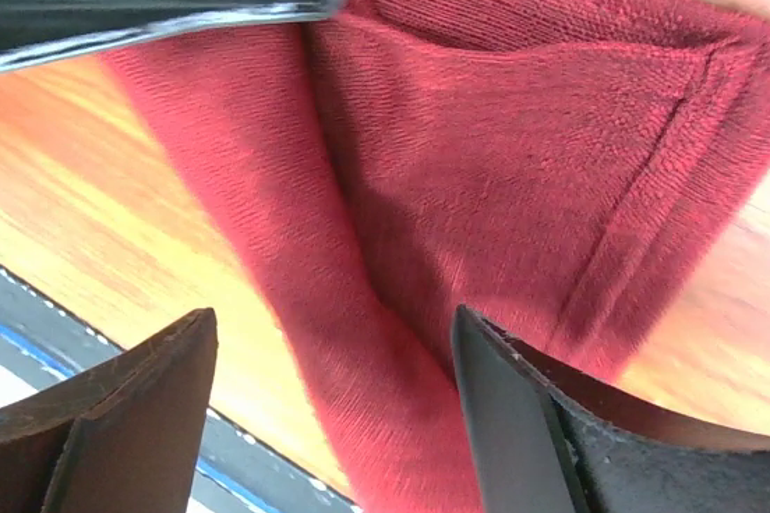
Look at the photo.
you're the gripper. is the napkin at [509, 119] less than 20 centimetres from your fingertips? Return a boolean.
true
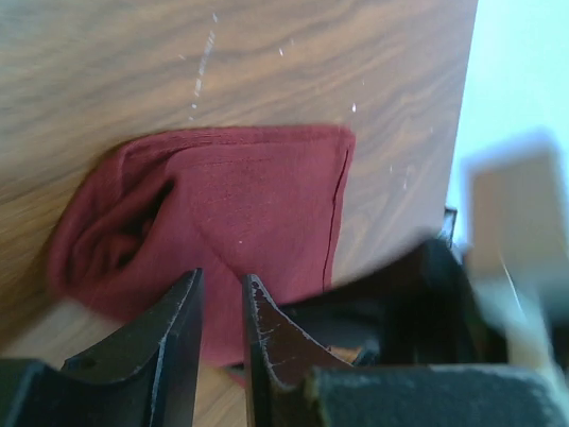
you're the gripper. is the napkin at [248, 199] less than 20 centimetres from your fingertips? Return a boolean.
true
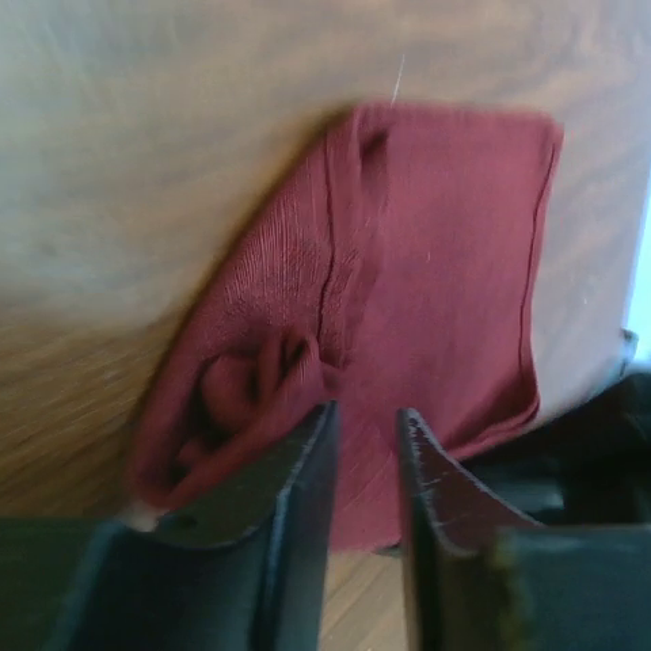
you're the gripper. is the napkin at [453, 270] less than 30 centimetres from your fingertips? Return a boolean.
true
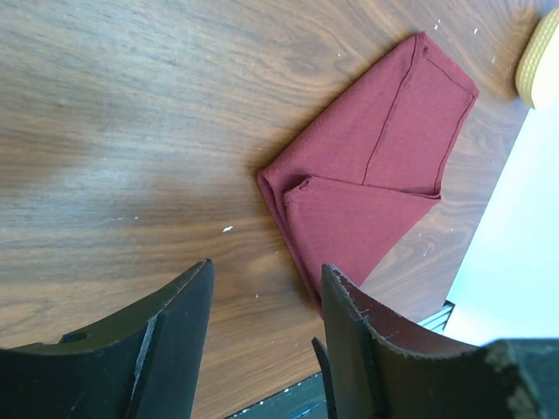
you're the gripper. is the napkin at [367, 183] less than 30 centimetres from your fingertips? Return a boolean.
true
